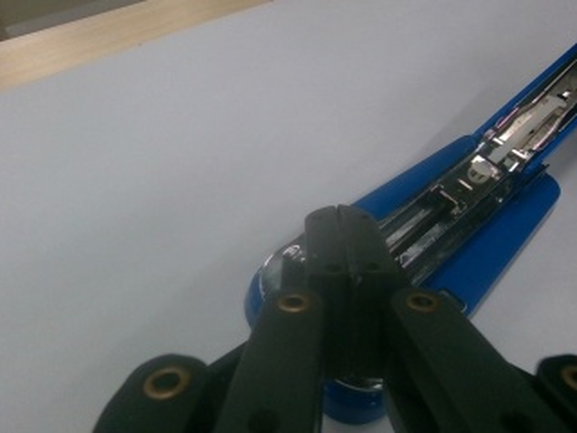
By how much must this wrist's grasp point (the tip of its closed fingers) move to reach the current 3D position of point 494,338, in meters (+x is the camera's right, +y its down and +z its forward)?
(0.055, 0.034, 0.015)

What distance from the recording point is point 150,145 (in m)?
0.180

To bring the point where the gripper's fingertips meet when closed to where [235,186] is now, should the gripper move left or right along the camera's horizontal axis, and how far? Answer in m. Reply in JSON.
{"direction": "left", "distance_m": 0.035}

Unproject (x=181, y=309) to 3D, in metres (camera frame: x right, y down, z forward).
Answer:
(-0.035, 0.031, 0.130)

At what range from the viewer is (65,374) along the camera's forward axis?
0.379 ft

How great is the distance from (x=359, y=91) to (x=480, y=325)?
5.43 inches

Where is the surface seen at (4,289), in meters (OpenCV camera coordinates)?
(-0.095, 0.025, 0.132)

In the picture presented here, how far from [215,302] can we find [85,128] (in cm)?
11.4

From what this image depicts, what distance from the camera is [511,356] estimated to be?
12.3 cm

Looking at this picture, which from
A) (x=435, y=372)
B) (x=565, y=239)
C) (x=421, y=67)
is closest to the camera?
(x=435, y=372)

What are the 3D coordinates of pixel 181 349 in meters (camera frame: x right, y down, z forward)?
(-0.033, 0.041, 0.121)

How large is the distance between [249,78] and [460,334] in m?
0.189

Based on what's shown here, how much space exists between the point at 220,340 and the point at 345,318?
0.058 meters

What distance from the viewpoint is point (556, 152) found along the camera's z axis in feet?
0.616

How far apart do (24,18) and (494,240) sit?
1397 mm

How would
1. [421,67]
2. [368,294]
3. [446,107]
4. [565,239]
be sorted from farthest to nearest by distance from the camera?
[421,67] → [446,107] → [565,239] → [368,294]

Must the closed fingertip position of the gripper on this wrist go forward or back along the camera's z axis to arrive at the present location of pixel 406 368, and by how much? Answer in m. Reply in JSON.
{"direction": "back", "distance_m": 0.047}

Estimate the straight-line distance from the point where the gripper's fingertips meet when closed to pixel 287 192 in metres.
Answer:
0.057

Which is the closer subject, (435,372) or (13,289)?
(435,372)

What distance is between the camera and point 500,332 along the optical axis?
128mm

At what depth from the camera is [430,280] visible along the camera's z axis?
0.372ft

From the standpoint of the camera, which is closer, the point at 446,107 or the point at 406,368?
the point at 406,368

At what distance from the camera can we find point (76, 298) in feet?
0.430

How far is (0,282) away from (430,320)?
0.459 ft

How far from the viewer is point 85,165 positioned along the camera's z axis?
6.73 inches

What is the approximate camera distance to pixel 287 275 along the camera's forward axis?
9.3 centimetres

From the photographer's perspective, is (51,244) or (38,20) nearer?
(51,244)
